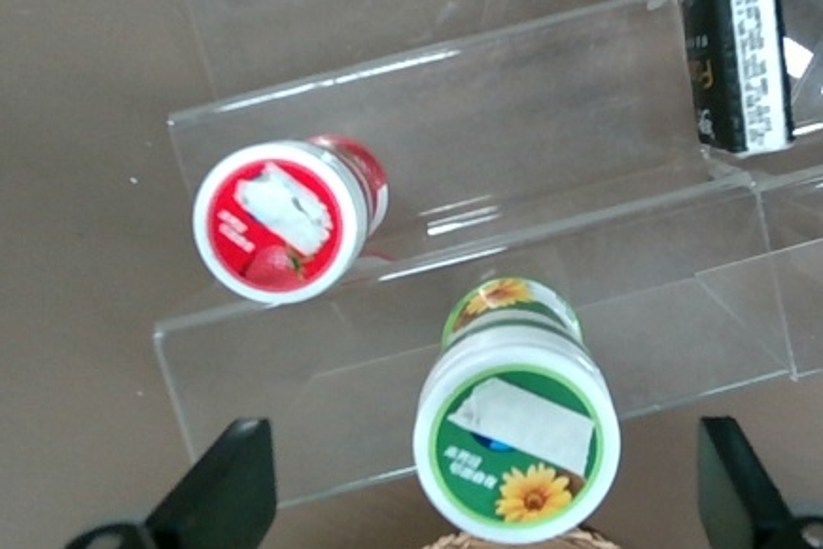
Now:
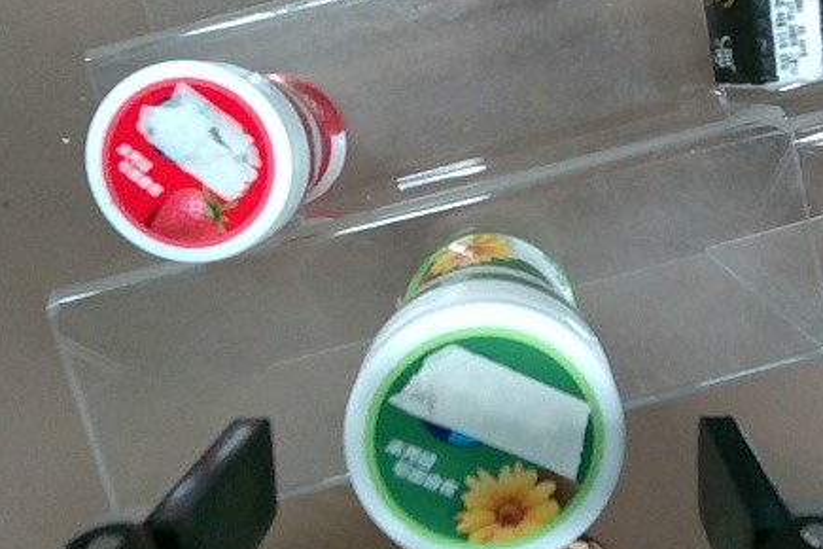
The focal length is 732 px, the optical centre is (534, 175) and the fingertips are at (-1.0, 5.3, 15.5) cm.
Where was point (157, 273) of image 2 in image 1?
[245, 309]
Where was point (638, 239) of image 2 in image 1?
[633, 282]
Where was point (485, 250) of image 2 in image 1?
[509, 294]
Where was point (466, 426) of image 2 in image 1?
[503, 437]
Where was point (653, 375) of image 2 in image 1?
[645, 391]
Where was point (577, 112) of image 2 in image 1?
[583, 167]
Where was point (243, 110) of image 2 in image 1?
[318, 184]
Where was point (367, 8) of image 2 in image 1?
[405, 78]
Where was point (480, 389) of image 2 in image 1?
[513, 409]
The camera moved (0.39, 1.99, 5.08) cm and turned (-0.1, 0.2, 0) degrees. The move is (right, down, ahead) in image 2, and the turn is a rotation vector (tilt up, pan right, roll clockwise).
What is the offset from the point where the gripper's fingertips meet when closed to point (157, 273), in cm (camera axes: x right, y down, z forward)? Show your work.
Match in image 1: (245, 309)
Lens distortion: small
Corrected for the turn = (245, 309) rotated by (0.1, -0.2, 0) degrees = (242, 308)
Disparity in x = 242 - 157 = 85 px
Pixels from centre = 242 - 534 = -292 px
Depth = (focal length * move right - pixels from centre * move ahead) / disparity = (732 * 0.39 - (-292) * 5.08) / 85 = (285.48 - (-1483.36)) / 85 = 1768.84 / 85 = 20.8 cm
Right of the camera = (x - centre x) * depth / focal length = (157 - 534) * 20.8 / 732 = -10.7 cm
Down from the camera = (y - centre y) * depth / focal length = (273 - 175) * 20.8 / 732 = 2.8 cm
Offset = (right, down, depth) - fingertips = (-10.7, 2.8, 20.8) - (-1.0, 5.3, 15.5) = (-9.7, -2.5, 5.3) cm
Between the fingers? no
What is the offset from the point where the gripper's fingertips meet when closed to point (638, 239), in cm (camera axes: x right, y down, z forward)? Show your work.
Match in image 1: (633, 282)
Lens distortion: small
Corrected for the turn = (633, 282) rotated by (0.1, -0.2, 0) degrees = (630, 281)
Disparity in y = 281 - 239 = 42 px
Pixels from centre = 281 - 175 = 106 px
Depth = (focal length * move down - pixels from centre * move ahead) / disparity = (732 * 1.99 - 106 * 5.08) / 42 = (1456.68 - 538.48) / 42 = 918.2 / 42 = 21.9 cm
Right of the camera = (x - centre x) * depth / focal length = (638 - 534) * 21.9 / 732 = 3.1 cm
Down from the camera = (y - centre y) * depth / focal length = (239 - 175) * 21.9 / 732 = 1.9 cm
Offset = (right, down, depth) - fingertips = (3.1, 1.9, 21.9) - (-1.0, 5.3, 15.5) = (4.1, -3.4, 6.4) cm
Between the fingers? no
